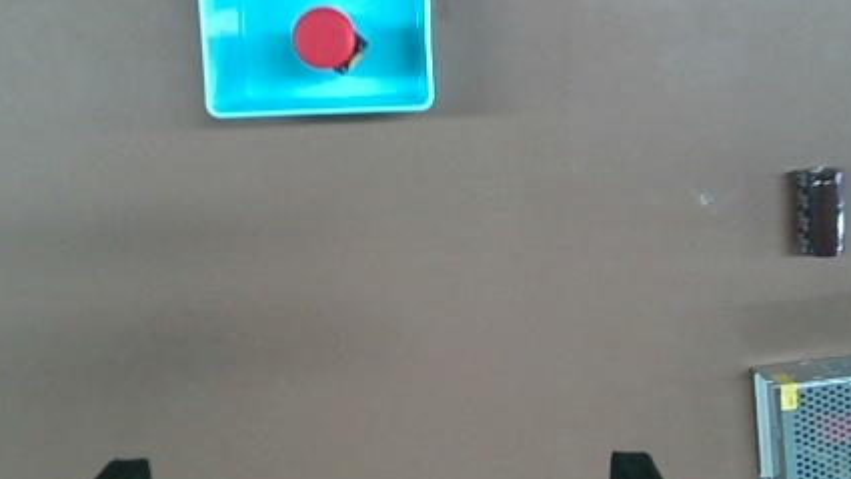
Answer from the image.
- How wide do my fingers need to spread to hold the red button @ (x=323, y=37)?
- 3.8 centimeters.
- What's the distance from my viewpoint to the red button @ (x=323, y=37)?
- 47.5 centimeters.
